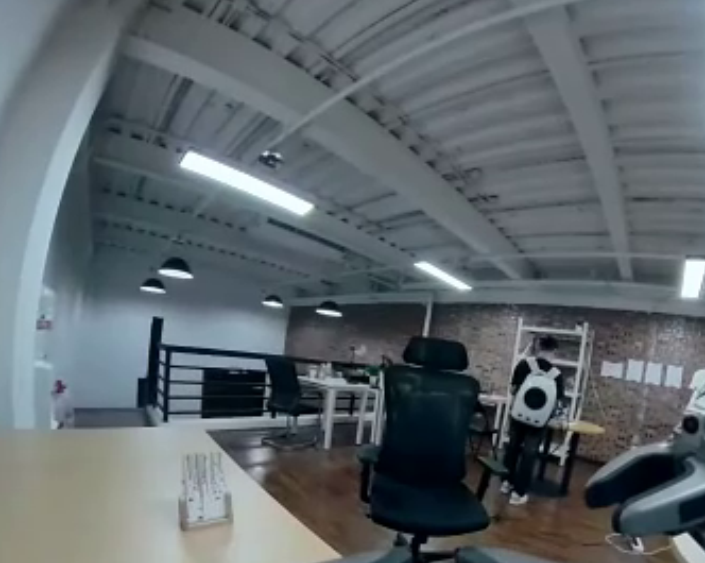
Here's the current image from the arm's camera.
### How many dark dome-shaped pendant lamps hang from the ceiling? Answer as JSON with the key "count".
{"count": 4}

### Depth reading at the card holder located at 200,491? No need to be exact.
Approximately 0.5 metres.

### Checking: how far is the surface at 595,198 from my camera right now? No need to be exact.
It's about 2.5 metres away.

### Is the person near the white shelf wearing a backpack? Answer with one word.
Yes

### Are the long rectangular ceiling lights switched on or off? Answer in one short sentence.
The long rectangular ceiling lights are switched on.

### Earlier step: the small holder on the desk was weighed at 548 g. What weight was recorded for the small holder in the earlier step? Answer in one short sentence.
The recorded weight was 548 g.

